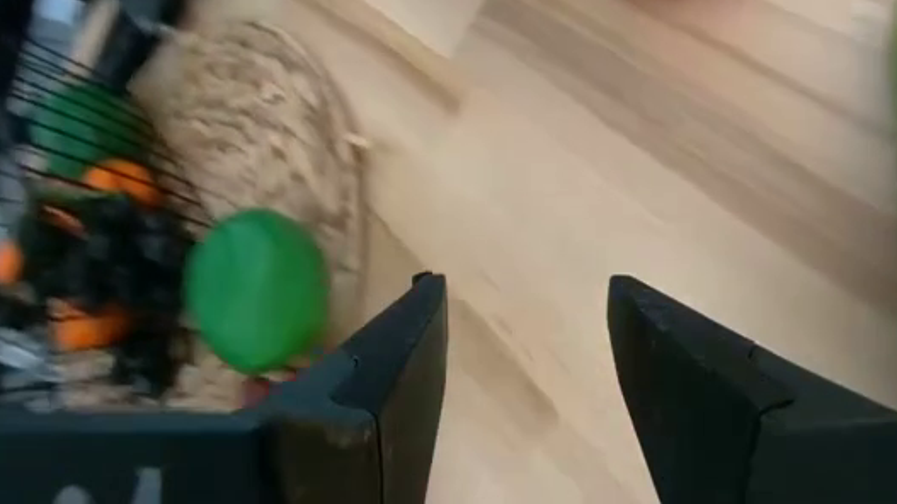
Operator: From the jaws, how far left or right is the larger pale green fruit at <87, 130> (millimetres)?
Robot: 308 to the left
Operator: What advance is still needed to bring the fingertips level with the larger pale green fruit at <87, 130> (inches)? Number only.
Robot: 12.1
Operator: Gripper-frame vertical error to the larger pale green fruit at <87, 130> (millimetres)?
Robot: 38 down
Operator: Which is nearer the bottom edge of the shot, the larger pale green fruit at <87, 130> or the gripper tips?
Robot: the gripper tips
